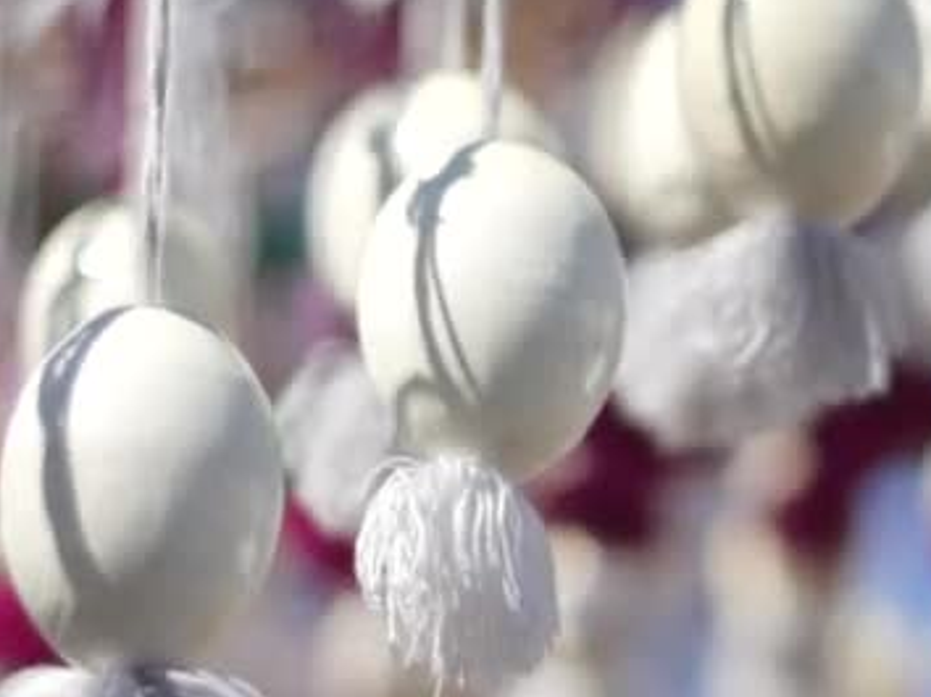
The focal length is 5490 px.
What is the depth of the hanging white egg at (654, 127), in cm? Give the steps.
Edge pixels: (622, 28), (684, 244)
Physical size: about 4.4 cm
Apparent size = sqrt((684 - 622)^2 + (244 - 28)^2) = 225 px
Depth = focal length * physical size / apparent size = 5490 * 4.4 / 225 = 107.4 cm
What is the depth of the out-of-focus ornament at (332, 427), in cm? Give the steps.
Edge pixels: (314, 349), (355, 532)
Physical size: about 3.6 cm
Apparent size = sqrt((355 - 314)^2 + (532 - 349)^2) = 188 px
Depth = focal length * physical size / apparent size = 5490 * 3.6 / 188 = 105.1 cm
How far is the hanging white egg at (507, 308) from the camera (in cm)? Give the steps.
Edge pixels: (509, 141), (509, 478)
Physical size: about 5.5 cm
Apparent size = 478 - 141 = 337 px
Depth = focal length * physical size / apparent size = 5490 * 5.5 / 337 = 89.6 cm
